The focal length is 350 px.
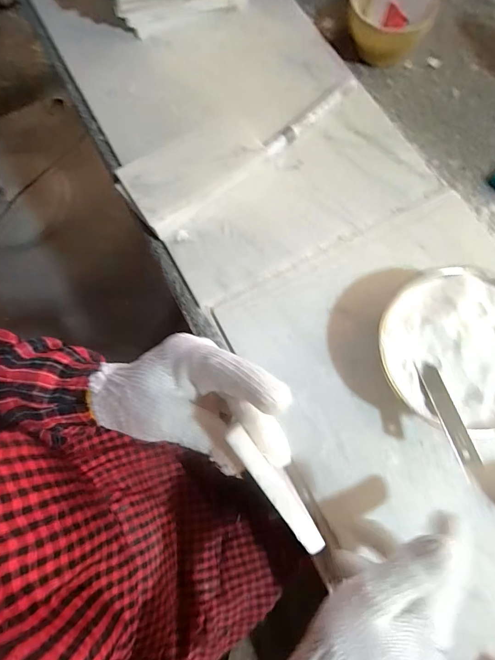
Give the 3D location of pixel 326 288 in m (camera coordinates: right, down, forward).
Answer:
(0.085, -0.040, 0.383)

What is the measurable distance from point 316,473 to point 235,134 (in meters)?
0.366

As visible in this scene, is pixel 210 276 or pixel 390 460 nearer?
pixel 390 460

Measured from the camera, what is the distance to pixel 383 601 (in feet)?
0.650

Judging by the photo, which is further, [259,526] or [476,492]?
[259,526]

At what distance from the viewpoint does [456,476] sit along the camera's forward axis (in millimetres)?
317

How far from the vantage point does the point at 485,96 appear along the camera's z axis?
18.38 inches

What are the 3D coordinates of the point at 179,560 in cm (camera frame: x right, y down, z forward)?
(-8.1, 27.9, 39.3)

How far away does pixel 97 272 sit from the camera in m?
1.417

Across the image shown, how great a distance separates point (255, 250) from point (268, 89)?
0.208 m

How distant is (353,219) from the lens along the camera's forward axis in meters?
0.409

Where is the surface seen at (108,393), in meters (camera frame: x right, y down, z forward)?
(-0.095, 0.046, 0.236)

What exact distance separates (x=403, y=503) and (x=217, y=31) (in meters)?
0.603

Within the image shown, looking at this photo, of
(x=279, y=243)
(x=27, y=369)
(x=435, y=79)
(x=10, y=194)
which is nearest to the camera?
(x=27, y=369)

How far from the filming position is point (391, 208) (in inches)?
16.24

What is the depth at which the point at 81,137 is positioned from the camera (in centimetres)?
143.5

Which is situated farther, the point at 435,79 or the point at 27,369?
the point at 435,79

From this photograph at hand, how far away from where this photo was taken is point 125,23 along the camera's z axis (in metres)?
0.491

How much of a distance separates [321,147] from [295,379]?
0.903 feet

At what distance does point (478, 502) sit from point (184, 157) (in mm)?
448

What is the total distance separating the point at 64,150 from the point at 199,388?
5.366 feet

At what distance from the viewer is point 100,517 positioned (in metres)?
0.261

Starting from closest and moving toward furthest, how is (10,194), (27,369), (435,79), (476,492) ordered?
(27,369) < (476,492) < (435,79) < (10,194)
